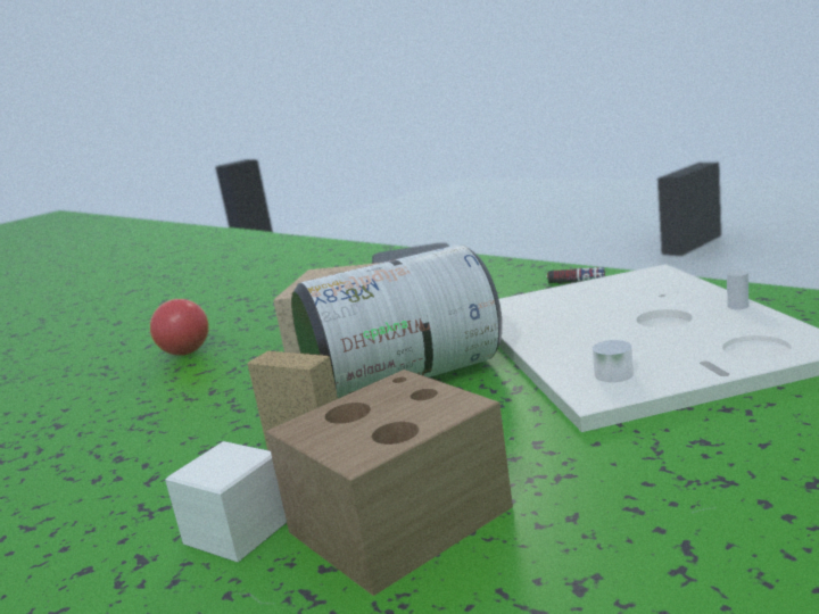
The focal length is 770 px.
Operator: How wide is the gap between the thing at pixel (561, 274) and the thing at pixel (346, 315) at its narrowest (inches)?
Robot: 5.0 inches
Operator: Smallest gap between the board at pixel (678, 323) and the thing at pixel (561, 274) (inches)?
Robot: 0.5 inches
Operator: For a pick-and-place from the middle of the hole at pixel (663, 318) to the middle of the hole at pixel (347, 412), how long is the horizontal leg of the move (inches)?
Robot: 9.6 inches
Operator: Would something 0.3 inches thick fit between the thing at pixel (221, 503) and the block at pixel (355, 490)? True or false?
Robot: false
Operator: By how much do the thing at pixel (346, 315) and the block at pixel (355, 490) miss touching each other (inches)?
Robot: 2.5 inches
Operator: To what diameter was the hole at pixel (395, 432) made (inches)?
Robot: 0.7 inches
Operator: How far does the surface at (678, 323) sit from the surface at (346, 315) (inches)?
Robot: 8.4 inches
